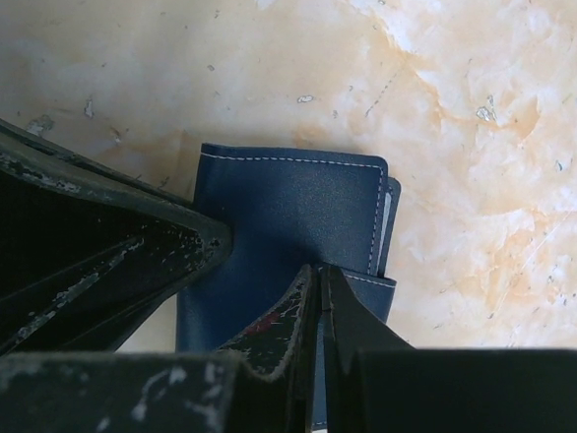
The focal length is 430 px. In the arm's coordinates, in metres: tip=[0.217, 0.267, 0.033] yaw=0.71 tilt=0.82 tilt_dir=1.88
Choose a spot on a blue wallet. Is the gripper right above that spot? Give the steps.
Blue wallet: at (305, 202)
Spot straight below the gripper: (301, 259)
Gap right in the picture ≈ -0.005 m
Gap up in the picture ≈ 0.025 m
Picture right, in the arm's axes = (cos(yaw), sin(yaw)) = (cos(0.71), sin(0.71)) = (0.758, 0.652)
Picture up, in the arm's axes = (-sin(yaw), cos(yaw)) = (-0.652, 0.758)
Move = gap right × picture right + gap up × picture up = -0.005 × (0.758, 0.652) + 0.025 × (-0.652, 0.758) = (-0.020, 0.016) m
New position = tip + move = (0.217, 0.267) + (-0.020, 0.016) = (0.197, 0.283) m
Distance to move = √((-0.020)² + 0.016²) = 0.026 m
Lined up (within 0.02 m)? 0.026 ≥ 0.02, so no
